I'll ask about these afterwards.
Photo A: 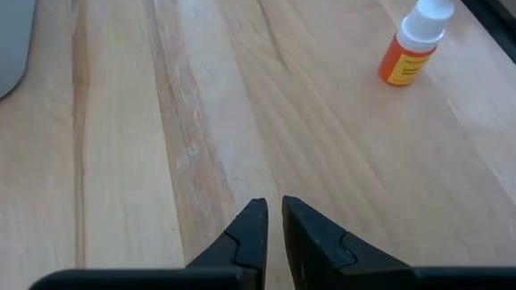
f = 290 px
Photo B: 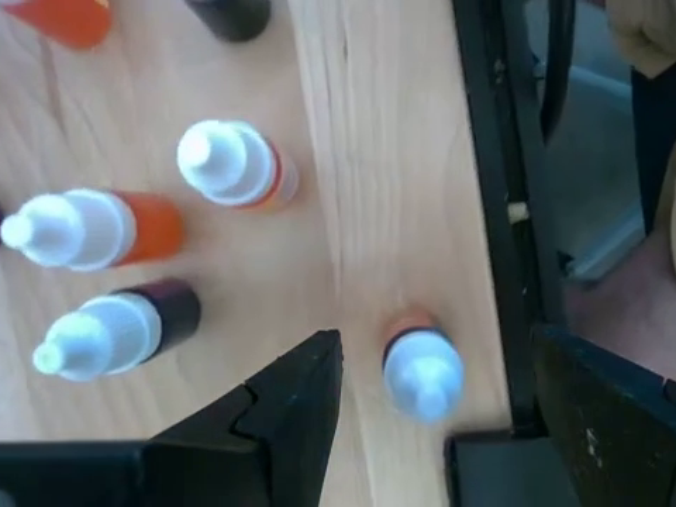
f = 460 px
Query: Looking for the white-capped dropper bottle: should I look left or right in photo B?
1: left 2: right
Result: 1
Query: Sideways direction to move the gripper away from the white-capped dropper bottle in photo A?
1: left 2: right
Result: 1
